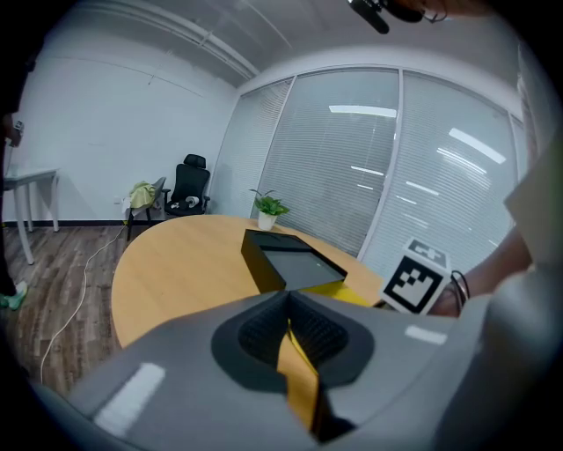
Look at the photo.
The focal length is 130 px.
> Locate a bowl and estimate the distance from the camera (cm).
I can't find the bowl in this picture.
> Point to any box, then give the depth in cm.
(281, 256), 32.8 centimeters
